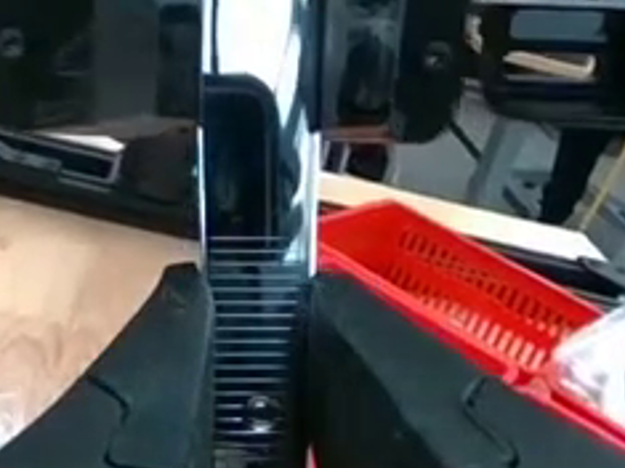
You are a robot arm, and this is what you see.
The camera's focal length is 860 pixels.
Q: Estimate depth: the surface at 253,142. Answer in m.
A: 0.097 meters.
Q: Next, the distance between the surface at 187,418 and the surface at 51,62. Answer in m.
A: 0.095 meters.
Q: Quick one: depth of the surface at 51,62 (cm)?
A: 14.3 centimeters.
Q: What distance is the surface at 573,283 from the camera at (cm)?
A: 68.2 centimeters.
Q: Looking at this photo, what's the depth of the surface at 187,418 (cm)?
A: 6.7 centimeters.
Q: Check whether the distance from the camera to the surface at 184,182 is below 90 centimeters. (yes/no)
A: Yes.
